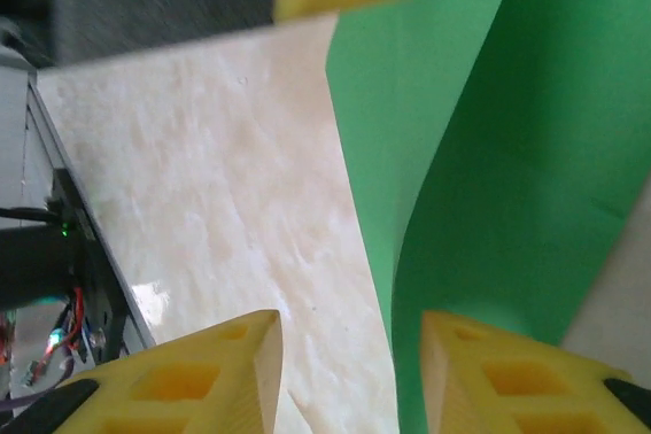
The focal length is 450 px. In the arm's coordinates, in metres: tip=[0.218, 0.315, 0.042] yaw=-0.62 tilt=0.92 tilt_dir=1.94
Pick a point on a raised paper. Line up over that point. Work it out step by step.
Raised paper: at (556, 113)
Where the gripper would land: (437, 304)
Error right in the picture ≈ 0.028 m
Error up in the picture ≈ 0.045 m
Picture right, in the arm's axes = (cos(yaw), sin(yaw)) = (cos(-0.62), sin(-0.62)) = (0.814, -0.581)
Picture up, in the arm's axes = (-sin(yaw), cos(yaw)) = (0.581, 0.814)
Move = error right · picture right + error up · picture up = 0.028 · (0.814, -0.581) + 0.045 · (0.581, 0.814) = (0.049, 0.020) m
Target = tip + move = (0.218, 0.315) + (0.049, 0.020) = (0.267, 0.335) m
Length of the move = √(0.049² + 0.020²) = 0.053 m
Lined up already (within 0.02 m)? 0.053 ≥ 0.02, so no
